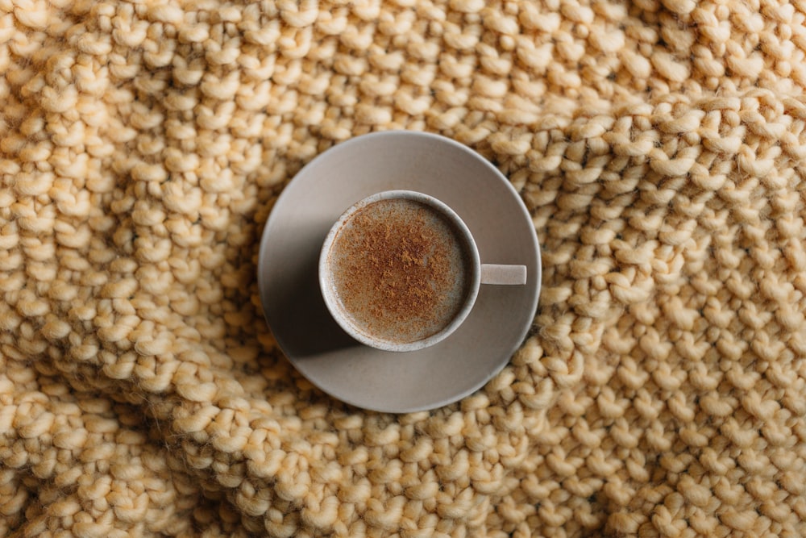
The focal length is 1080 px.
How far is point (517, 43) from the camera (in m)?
0.594
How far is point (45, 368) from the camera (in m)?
0.591
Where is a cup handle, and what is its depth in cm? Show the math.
Pixel: (503, 274)
Edges: (481, 273), (525, 276)
Span in pixels = √((525 − 481)² + (276 − 273)²) = 44 px
True span ≈ 2.3 cm
Depth = focal length × true span ÷ span in pixels = 1080 × 2.3 ÷ 44 = 56.5 cm
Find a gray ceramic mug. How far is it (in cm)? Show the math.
Pixel: (469, 273)
Edges: (319, 281), (525, 266)
Span in pixels = √((525 − 319)² + (281 − 266)²) = 207 px
True span ≈ 10.3 cm
Depth = focal length × true span ÷ span in pixels = 1080 × 10.3 ÷ 207 = 53.7 cm
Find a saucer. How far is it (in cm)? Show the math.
Pixel: (309, 305)
Edges: (379, 409), (415, 133)
Span in pixels = √((415 − 379)² + (409 − 133)²) = 278 px
True span ≈ 14.8 cm
Depth = focal length × true span ÷ span in pixels = 1080 × 14.8 ÷ 278 = 57.5 cm
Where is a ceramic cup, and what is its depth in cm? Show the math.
Pixel: (405, 271)
Edges: (319, 268), (525, 274)
Span in pixels = √((525 − 319)² + (274 − 268)²) = 206 px
True span ≈ 10.4 cm
Depth = focal length × true span ÷ span in pixels = 1080 × 10.4 ÷ 206 = 54.5 cm
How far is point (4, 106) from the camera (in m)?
0.600
